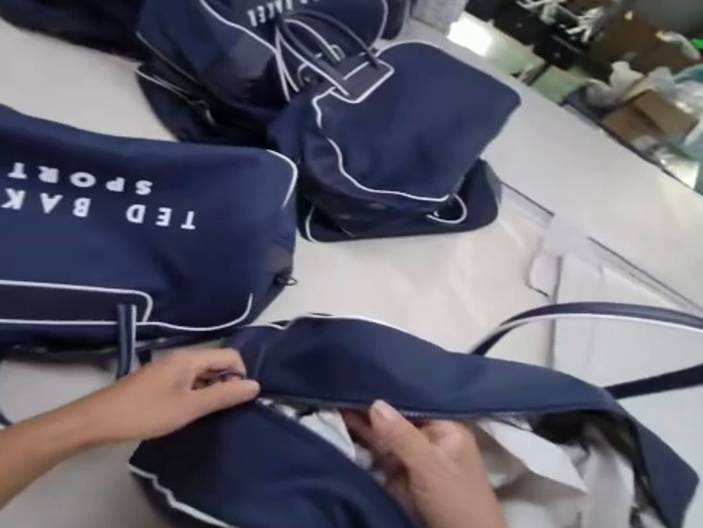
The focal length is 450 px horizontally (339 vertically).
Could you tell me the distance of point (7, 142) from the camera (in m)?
0.43

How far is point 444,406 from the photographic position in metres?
0.32

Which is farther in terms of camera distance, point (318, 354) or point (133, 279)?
point (133, 279)

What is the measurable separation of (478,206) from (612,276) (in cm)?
43.9

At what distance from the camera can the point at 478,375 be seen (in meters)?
0.35

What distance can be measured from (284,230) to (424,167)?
248 millimetres

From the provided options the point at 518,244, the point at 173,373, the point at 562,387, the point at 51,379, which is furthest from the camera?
the point at 518,244

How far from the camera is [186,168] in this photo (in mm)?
498

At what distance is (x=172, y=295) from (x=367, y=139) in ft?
1.27

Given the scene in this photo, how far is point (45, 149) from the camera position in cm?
44.3

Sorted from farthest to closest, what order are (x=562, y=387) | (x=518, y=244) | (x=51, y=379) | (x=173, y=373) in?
(x=518, y=244) → (x=51, y=379) → (x=562, y=387) → (x=173, y=373)

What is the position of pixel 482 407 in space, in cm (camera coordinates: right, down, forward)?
(9.0, 12.9, 32.7)

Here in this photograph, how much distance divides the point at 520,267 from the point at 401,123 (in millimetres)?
467

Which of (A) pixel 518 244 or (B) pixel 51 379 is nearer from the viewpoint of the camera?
(B) pixel 51 379

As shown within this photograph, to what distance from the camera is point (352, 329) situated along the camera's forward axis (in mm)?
348

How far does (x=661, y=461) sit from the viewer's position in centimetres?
41.9

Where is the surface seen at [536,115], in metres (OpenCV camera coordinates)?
(0.563, -0.602, 1.338)

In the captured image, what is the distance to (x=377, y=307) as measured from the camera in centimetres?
77.3

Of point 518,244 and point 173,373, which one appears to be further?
point 518,244

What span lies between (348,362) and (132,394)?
146 millimetres

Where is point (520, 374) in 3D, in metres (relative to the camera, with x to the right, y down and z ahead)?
(0.131, 0.111, 0.366)

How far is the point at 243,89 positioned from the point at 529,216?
74.8 cm

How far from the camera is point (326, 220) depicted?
70.1 centimetres
